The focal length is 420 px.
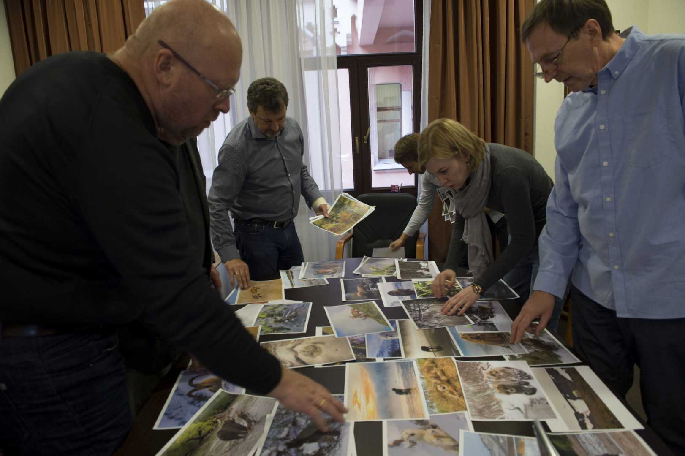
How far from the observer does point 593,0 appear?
1113mm

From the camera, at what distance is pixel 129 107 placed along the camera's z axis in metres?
0.74

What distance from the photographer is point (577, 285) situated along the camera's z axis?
1382mm

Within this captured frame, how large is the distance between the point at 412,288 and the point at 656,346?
2.80ft

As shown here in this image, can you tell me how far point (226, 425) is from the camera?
95 centimetres

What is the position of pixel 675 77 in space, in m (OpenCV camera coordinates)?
(0.86, -0.39, 1.08)

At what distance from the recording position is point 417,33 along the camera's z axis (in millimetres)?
3619

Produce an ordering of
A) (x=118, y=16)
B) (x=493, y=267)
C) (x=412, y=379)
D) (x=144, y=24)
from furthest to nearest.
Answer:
(x=118, y=16) → (x=493, y=267) → (x=412, y=379) → (x=144, y=24)

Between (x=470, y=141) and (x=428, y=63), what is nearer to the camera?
(x=470, y=141)

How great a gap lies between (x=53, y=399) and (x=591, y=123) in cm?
150

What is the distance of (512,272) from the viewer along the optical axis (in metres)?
2.04

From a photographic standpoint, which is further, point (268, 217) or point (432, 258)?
point (432, 258)

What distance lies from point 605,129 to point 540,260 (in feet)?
1.57

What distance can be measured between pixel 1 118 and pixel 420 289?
1464 mm

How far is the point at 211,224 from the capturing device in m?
2.21

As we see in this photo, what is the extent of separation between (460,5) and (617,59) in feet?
8.54

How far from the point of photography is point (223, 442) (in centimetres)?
90

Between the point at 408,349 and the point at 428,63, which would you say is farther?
the point at 428,63

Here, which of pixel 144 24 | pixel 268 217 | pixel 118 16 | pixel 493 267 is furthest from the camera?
pixel 118 16

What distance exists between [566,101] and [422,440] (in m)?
1.14

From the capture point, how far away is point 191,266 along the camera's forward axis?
74 cm

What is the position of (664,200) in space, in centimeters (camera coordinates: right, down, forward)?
(85, -7, 110)

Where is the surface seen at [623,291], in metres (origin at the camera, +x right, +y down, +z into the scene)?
(0.79, 0.18, 1.18)
